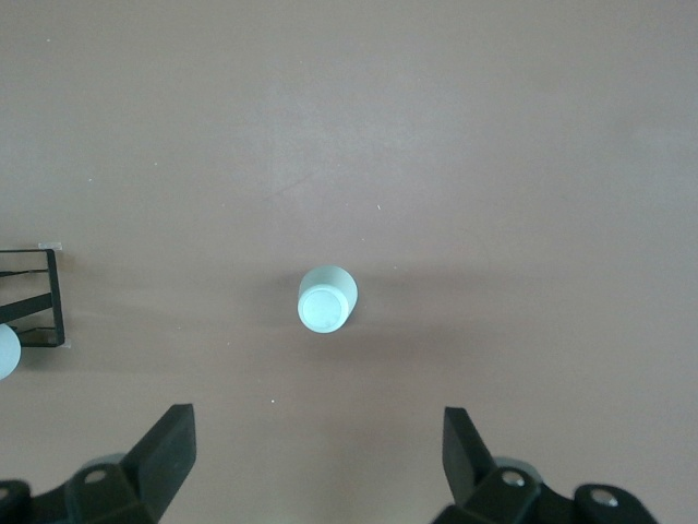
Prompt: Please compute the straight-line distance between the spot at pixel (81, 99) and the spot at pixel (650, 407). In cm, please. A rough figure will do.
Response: 84

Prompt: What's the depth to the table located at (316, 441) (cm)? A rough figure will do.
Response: 58

